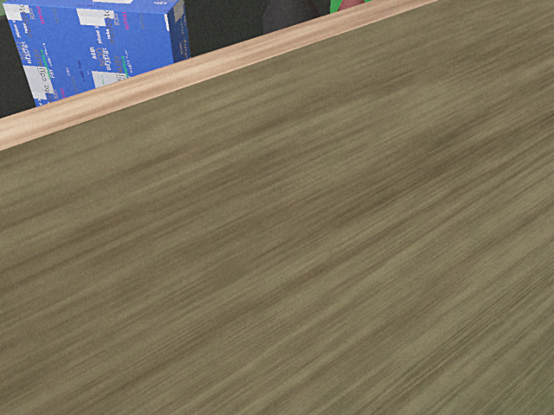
Question: Distance from camera to the point at (x=85, y=21): does it exceed 35 cm? (yes/no)
Answer: yes

Question: Is the point at (x=30, y=375) less than 49 cm from the camera? (yes/no)
Answer: yes

Question: I want to know how far the point at (x=74, y=50) is from the point at (x=30, y=375). Give it in centimeters.
Answer: 56.1 cm

